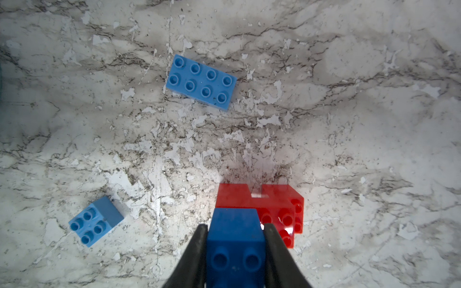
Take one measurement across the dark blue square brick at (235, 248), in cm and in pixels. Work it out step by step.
Real size ≈ 2.7 cm
Opposite edges: (206, 248), (265, 248)
Apparent size = 265 − 206 = 59 px
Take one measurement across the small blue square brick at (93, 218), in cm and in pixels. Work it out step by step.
Real size ≈ 3.1 cm
Opposite edges: (85, 208), (106, 233)
Apparent size = √((106 − 85)² + (233 − 208)²) = 33 px
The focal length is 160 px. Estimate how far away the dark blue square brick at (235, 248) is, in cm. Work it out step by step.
Distance = focal length × real size / apparent size = 160 × 2.7 / 59 = 7.3 cm
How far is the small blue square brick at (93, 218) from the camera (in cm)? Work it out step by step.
Distance = focal length × real size / apparent size = 160 × 3.1 / 33 = 15.0 cm
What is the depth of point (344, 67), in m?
0.178
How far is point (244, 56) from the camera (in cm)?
17.5
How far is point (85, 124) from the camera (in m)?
0.175
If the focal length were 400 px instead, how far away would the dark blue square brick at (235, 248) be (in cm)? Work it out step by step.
Distance = focal length × real size / apparent size = 400 × 2.7 / 59 = 18.3 cm
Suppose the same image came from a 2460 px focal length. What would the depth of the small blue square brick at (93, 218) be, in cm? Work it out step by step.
Distance = focal length × real size / apparent size = 2460 × 3.1 / 33 = 231.1 cm
